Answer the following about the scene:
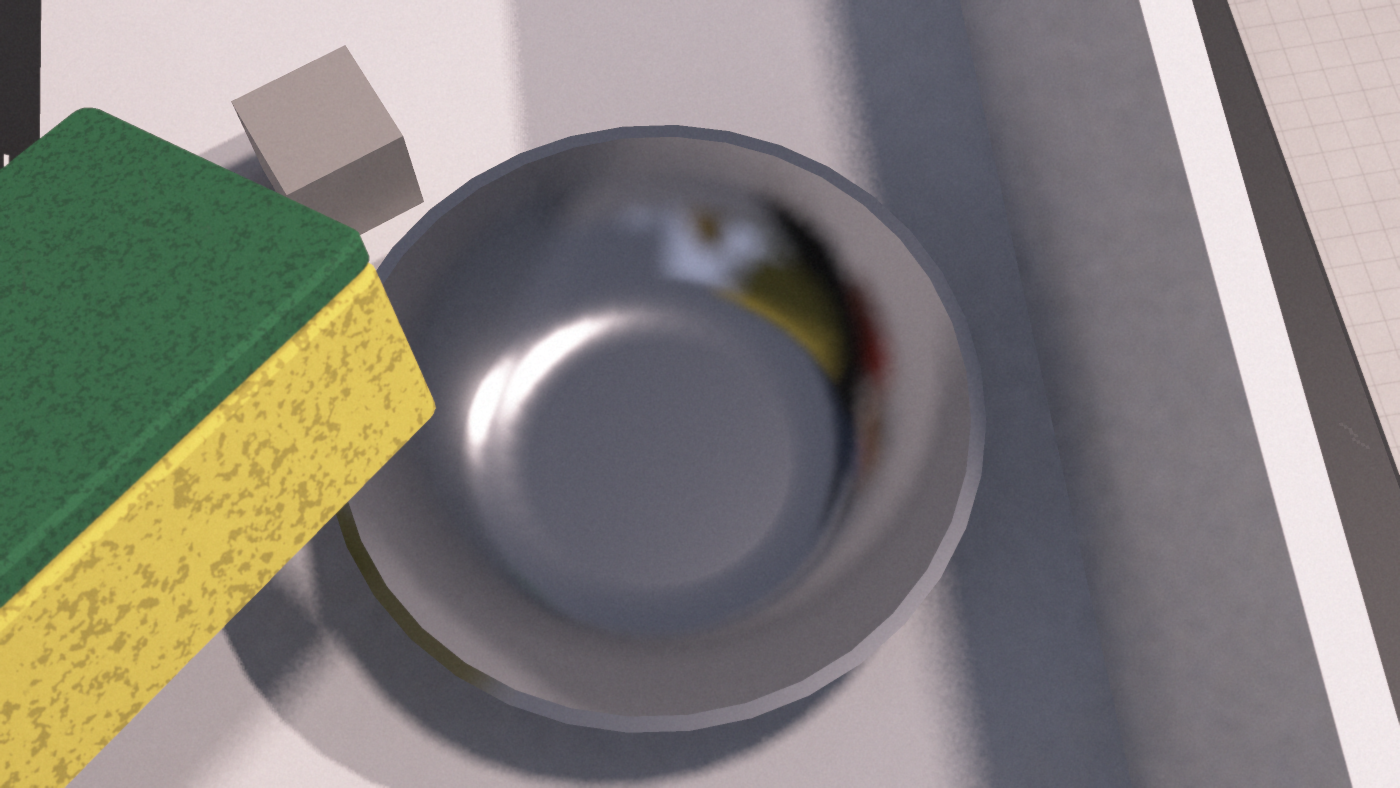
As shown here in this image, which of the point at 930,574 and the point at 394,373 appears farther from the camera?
the point at 930,574

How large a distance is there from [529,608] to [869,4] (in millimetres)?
173

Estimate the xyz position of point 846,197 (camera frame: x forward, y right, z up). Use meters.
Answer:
(0.369, 0.031, 0.041)

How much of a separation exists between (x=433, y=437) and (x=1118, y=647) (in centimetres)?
14.7

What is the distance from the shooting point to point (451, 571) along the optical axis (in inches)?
13.98

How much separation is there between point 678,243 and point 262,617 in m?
0.120

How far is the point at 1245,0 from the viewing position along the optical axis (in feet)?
4.337

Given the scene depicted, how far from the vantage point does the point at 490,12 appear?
1.411 feet

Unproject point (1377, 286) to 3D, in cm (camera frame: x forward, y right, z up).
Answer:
(122.1, 47.1, 7.5)

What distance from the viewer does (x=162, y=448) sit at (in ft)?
0.775

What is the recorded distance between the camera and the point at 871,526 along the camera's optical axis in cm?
36.0

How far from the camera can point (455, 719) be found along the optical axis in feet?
1.175

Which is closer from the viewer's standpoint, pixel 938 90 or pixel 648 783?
pixel 648 783

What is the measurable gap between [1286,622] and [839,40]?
0.708ft

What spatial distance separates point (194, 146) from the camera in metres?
0.416

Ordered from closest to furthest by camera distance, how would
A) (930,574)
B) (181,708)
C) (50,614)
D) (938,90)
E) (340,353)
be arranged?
(50,614) → (340,353) → (930,574) → (181,708) → (938,90)

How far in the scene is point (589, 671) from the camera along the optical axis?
1.132 ft

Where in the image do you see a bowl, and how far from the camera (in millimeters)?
(668, 430), 379 millimeters
